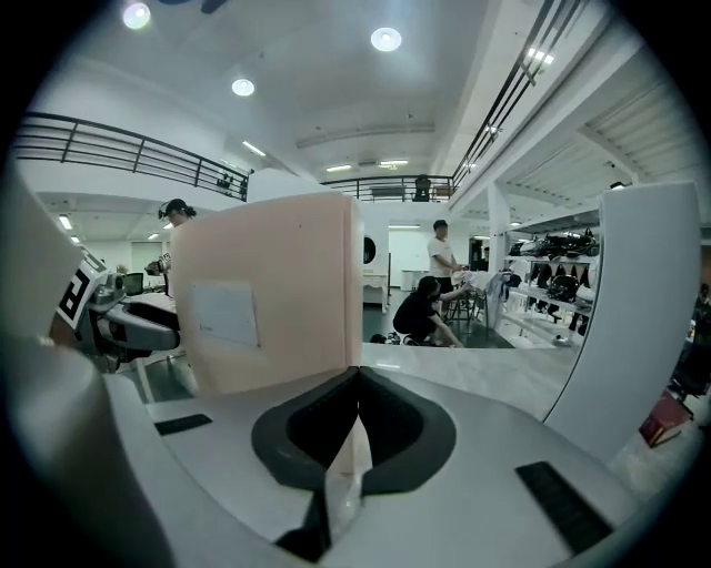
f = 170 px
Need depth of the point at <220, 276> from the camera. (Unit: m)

0.117 m

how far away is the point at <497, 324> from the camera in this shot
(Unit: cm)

212.4 cm

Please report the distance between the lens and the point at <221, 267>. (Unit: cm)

11.6 cm

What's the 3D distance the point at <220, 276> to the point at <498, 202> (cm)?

316.2 cm

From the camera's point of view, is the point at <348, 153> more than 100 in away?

yes

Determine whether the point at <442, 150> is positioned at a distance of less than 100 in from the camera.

no

